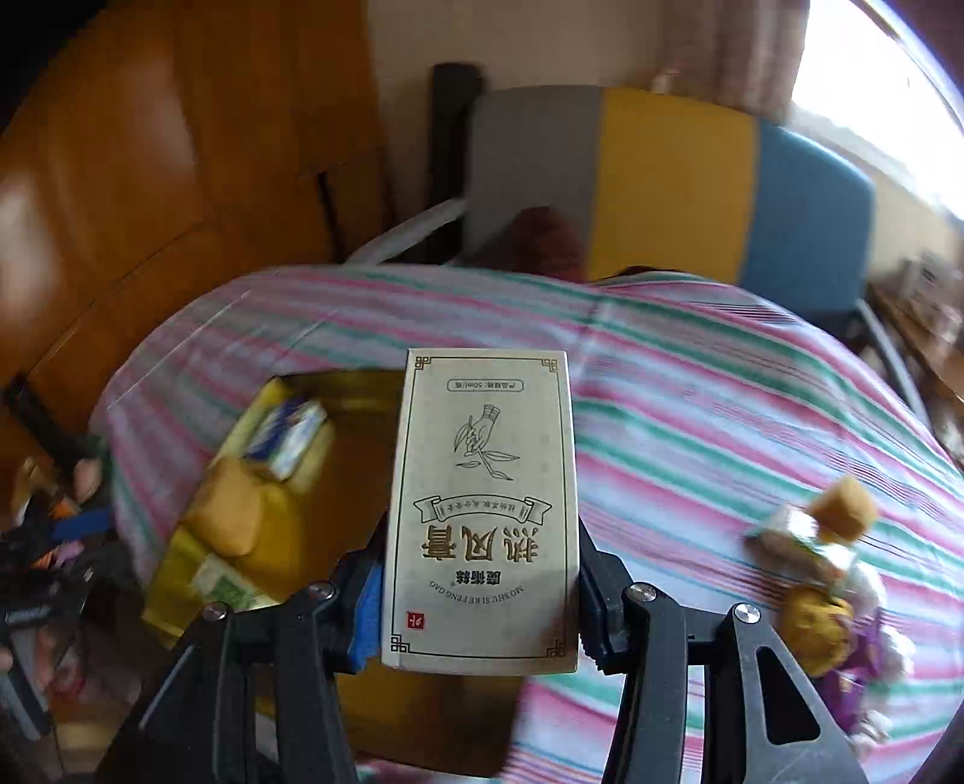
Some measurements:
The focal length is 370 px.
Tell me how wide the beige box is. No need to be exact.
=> My estimate is 5 centimeters.
